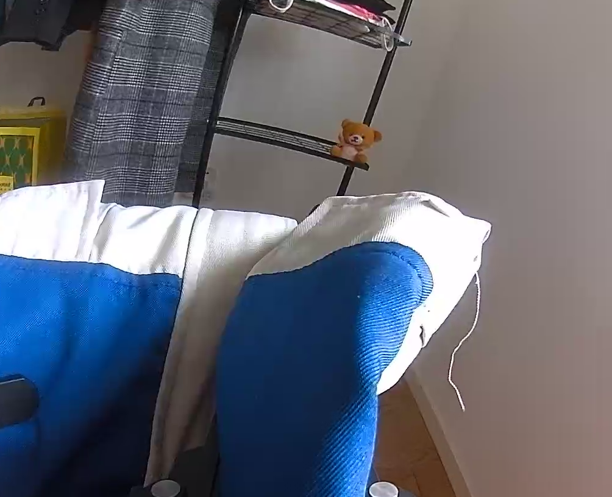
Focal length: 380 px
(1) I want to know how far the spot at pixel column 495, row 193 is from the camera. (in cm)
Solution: Approximately 93.0 cm.
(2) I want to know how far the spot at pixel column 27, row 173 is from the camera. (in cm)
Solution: Approximately 66.5 cm.
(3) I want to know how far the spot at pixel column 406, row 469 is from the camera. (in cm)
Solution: Approximately 79.5 cm.
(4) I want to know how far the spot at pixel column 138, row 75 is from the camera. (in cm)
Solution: Approximately 58.5 cm.
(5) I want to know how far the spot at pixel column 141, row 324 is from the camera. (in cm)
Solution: Approximately 14.8 cm.
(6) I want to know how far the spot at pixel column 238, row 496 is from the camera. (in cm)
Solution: Approximately 7.3 cm.
